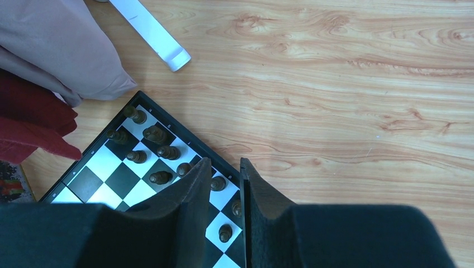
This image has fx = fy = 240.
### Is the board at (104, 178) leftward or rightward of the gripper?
Left.

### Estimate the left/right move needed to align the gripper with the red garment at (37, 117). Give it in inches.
6.5 in left.

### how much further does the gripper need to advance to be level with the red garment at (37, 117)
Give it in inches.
2.4 in.

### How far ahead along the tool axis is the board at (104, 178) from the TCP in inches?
2.3 in.

